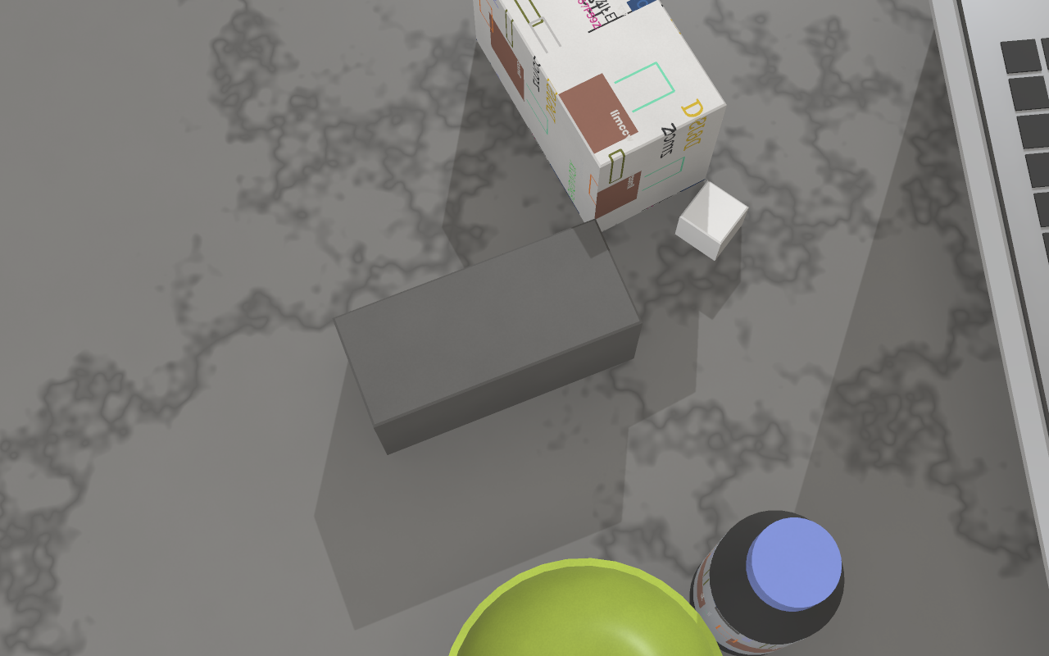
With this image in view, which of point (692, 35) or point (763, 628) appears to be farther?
point (692, 35)

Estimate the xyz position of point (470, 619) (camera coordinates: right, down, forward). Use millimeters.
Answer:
(-21, 114, 523)

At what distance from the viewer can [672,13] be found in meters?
0.641

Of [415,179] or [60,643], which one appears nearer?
[60,643]

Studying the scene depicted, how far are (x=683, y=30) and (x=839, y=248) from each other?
12.9 cm

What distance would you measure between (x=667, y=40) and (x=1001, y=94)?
0.561 feet

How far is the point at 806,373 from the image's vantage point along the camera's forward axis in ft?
1.924

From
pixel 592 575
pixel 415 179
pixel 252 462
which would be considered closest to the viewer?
pixel 592 575

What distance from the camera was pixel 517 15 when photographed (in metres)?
0.555

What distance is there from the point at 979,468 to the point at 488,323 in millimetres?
220

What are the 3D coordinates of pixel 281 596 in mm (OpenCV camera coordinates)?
(-101, 112, 560)

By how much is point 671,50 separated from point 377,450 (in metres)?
0.209

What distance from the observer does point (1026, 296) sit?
1.915 feet

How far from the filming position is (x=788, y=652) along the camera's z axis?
55.1 cm

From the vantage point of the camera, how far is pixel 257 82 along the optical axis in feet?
2.072

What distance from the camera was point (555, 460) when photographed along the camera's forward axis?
0.576m

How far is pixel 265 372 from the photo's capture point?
0.589m
